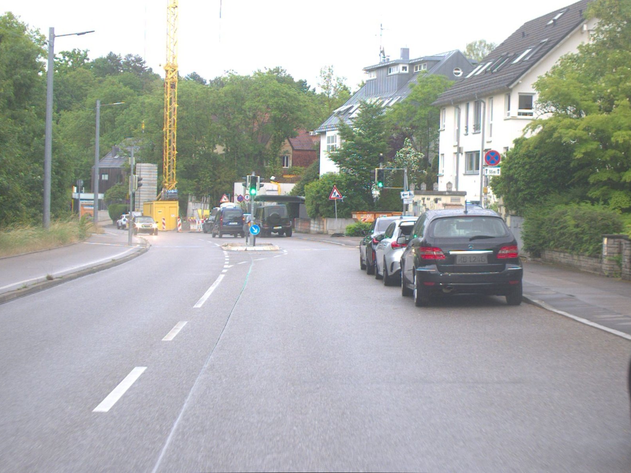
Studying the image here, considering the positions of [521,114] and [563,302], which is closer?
[563,302]

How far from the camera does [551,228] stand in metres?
36.3

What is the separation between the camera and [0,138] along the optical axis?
46838 mm

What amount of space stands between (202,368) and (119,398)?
230 centimetres

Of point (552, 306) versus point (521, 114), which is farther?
point (521, 114)

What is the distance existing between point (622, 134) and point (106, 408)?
85.8ft

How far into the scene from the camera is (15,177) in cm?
4703

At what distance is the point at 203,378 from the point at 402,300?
1196 cm

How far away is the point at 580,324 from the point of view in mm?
18908

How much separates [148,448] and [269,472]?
1139 mm

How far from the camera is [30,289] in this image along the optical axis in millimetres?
26047

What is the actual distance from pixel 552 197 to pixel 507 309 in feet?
55.6

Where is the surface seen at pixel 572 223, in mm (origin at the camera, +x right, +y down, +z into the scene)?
(6427, -318, 33860)

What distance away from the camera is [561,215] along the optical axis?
35.7 metres

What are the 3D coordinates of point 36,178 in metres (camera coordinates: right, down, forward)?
(-11.27, -2.31, 54.47)

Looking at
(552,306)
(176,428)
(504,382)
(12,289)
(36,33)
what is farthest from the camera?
(36,33)

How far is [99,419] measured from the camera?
10303mm

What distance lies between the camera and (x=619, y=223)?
101 ft

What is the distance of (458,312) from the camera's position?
2090 centimetres

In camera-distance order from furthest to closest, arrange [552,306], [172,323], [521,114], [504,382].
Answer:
1. [521,114]
2. [552,306]
3. [172,323]
4. [504,382]

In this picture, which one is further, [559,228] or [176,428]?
[559,228]

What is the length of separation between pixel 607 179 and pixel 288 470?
1094 inches

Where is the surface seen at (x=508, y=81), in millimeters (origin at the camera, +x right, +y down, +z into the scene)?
(10368, -8310, 72642)
